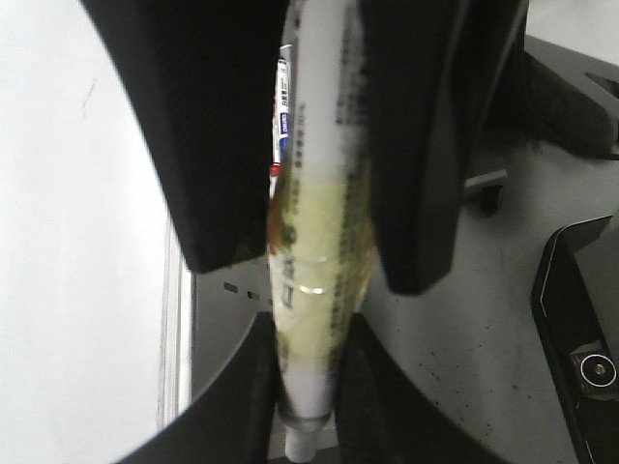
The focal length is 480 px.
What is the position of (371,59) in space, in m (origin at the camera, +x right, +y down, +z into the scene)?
(0.009, -0.021, 0.067)

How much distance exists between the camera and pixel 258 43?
81 mm

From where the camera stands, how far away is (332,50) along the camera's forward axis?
73mm

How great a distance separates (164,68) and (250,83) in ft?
0.053

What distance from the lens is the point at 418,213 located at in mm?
69

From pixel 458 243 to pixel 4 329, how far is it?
97.3 centimetres

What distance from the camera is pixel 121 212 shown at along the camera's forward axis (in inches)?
12.75

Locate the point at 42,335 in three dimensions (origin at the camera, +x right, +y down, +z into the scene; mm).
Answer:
(-155, 71, 278)

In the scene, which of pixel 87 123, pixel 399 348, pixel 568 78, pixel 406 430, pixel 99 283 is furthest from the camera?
pixel 399 348

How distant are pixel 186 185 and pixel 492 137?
1.173m

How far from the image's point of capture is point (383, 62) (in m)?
0.064

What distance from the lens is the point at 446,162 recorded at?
2.96 inches

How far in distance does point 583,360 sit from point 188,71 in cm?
90.6

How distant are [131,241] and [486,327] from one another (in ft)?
2.878

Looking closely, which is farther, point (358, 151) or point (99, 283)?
point (99, 283)

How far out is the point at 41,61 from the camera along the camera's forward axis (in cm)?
35.1

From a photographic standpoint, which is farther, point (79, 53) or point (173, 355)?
point (79, 53)

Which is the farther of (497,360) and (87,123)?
(497,360)

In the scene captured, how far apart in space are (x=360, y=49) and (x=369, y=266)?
0.147 feet

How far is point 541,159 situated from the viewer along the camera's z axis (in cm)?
107.7

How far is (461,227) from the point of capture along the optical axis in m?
1.107

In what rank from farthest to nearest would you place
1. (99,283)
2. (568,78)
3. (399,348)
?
(399,348)
(568,78)
(99,283)

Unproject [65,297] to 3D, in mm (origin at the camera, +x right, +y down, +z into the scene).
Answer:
(-148, 51, 291)
